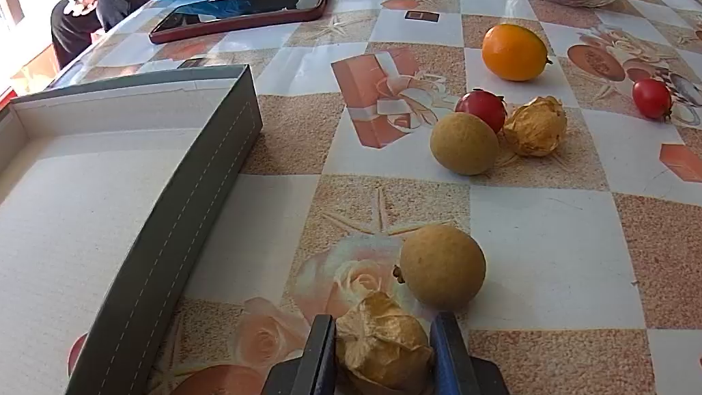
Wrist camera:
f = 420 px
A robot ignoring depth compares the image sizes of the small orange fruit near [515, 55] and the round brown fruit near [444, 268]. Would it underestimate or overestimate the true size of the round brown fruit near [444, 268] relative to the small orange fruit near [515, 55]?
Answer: overestimate
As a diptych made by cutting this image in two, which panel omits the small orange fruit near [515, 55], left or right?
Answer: left
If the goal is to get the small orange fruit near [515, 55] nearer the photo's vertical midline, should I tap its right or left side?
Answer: right
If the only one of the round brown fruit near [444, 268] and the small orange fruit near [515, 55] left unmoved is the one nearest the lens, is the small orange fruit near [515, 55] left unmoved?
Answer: no
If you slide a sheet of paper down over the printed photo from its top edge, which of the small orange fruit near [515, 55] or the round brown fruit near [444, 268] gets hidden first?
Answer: the small orange fruit
